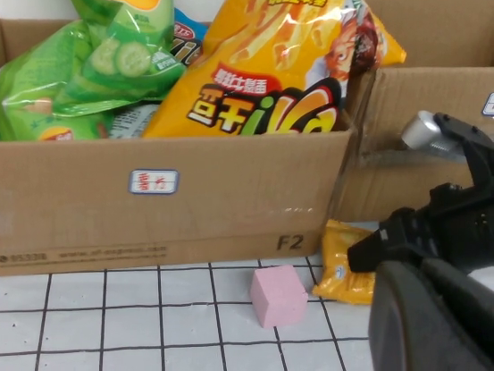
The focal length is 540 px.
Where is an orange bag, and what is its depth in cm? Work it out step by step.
Location: (271, 73)
Edge pixels: (212, 25), (343, 102)
Size in the image = sqrt((343 - 212)^2 + (102 - 25)^2) = 152 px
Physical size: about 13.4 cm
Distance = focal length * physical size / size in the image = 540 * 13.4 / 152 = 47.6 cm
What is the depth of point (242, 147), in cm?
45.9
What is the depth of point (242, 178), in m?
0.479
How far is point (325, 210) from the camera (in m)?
0.523
